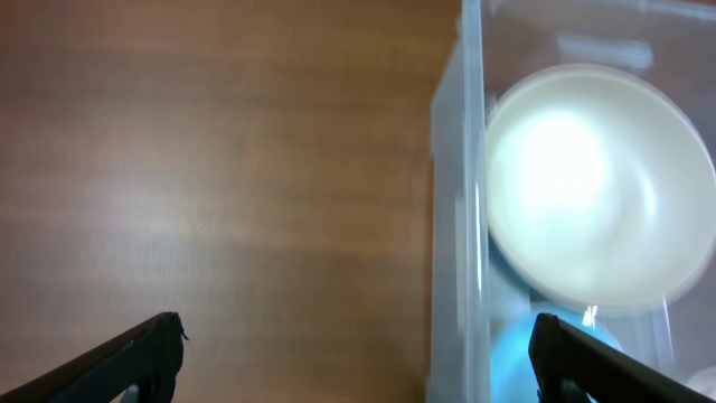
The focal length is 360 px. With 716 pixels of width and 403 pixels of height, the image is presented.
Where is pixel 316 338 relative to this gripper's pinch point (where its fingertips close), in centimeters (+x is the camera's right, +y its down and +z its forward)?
(-3.5, 8.2, 21.4)

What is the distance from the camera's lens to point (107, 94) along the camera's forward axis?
34.2 centimetres

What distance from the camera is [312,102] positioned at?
0.365 metres

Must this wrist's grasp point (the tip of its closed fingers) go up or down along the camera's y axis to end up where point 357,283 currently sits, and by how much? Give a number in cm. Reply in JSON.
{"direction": "down", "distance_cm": 3.9}

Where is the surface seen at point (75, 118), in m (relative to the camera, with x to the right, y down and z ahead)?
(-0.262, -0.078, 0.333)

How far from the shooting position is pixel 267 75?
36.7cm

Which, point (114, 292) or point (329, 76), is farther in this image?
point (329, 76)

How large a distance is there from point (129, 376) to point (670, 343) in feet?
1.481

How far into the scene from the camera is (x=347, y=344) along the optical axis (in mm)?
311

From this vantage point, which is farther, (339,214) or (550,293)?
(339,214)

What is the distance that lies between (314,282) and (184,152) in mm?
171

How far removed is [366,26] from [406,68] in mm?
66

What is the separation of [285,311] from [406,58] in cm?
28.5

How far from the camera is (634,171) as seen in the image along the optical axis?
329mm

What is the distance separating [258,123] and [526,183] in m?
0.260

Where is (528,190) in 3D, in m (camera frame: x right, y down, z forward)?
(0.158, -0.011, 0.336)

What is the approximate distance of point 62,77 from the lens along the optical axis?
341 millimetres

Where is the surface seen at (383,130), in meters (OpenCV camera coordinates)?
(0.025, -0.073, 0.366)

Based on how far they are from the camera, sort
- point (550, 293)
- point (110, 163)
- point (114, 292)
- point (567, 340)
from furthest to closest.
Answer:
point (110, 163) → point (114, 292) → point (550, 293) → point (567, 340)

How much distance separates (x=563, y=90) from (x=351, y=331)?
279 mm

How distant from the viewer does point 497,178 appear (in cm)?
32.9

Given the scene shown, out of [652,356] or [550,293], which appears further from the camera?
[652,356]

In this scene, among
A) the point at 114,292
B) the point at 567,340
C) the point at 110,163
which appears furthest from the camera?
the point at 110,163

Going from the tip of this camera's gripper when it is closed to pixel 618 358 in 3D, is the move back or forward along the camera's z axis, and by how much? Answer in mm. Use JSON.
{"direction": "back", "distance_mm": 28}

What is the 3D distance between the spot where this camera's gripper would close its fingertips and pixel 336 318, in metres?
0.231

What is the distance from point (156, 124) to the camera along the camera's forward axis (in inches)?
13.41

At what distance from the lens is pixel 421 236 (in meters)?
0.342
